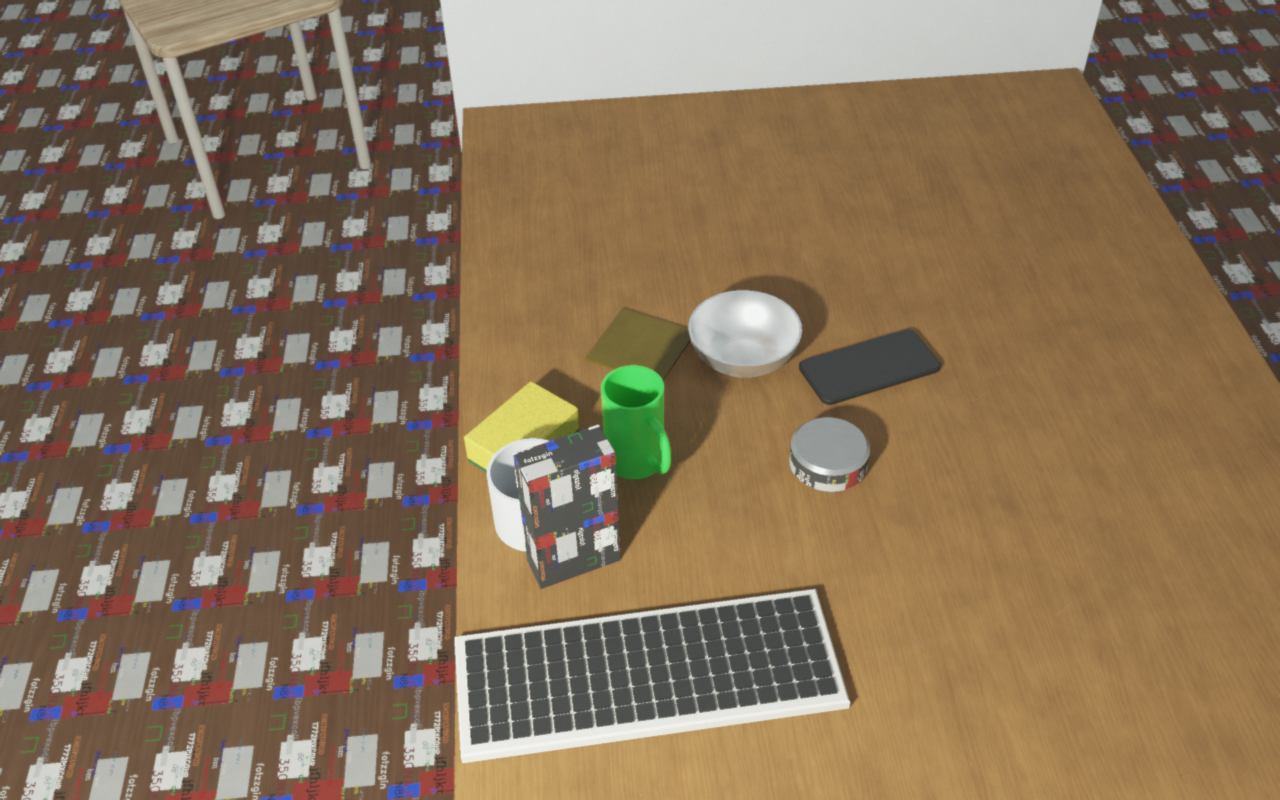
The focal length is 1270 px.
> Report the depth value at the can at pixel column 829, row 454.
1.35 m
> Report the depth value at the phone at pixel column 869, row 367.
1.48 m
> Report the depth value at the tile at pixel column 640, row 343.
1.53 m
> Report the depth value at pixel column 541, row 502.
1.19 m
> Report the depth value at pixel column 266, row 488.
2.44 m
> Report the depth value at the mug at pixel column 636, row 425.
1.32 m
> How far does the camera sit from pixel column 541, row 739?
1.14 m
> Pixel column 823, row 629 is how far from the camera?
1.22 m
